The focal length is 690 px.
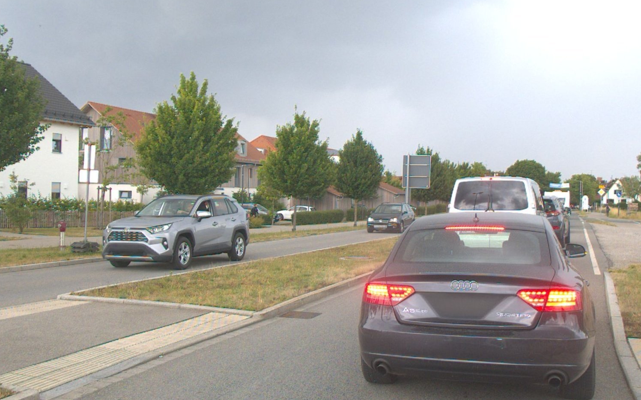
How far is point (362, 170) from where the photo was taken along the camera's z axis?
5160 cm

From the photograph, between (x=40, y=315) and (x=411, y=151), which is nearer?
(x=40, y=315)

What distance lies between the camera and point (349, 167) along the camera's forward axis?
51.7 metres

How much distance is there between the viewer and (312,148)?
134 feet

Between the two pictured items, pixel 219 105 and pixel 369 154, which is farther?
pixel 369 154

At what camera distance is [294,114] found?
41823 mm

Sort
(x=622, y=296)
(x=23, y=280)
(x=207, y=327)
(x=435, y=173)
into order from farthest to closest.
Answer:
(x=435, y=173), (x=23, y=280), (x=622, y=296), (x=207, y=327)

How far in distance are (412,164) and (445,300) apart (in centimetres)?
5830

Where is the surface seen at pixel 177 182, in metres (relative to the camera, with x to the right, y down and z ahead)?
(-6.09, -0.70, 29.43)

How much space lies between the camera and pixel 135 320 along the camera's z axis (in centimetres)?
861

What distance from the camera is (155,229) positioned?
49.1ft

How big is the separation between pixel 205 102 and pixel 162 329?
2289 centimetres

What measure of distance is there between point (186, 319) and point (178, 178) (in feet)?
70.1

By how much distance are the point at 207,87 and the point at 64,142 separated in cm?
1702

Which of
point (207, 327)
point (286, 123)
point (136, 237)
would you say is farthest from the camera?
point (286, 123)

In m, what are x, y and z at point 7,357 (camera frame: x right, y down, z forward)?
(-2.96, 1.43, 6.50)

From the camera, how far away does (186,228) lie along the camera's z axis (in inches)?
609

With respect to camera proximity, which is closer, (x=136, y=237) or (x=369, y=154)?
(x=136, y=237)

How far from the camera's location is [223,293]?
1091cm

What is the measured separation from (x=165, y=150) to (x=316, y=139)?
14037 mm

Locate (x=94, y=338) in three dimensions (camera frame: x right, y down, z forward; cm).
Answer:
(-245, 143, 744)

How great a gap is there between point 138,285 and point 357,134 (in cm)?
4228

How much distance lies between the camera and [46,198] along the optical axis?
41.8 meters
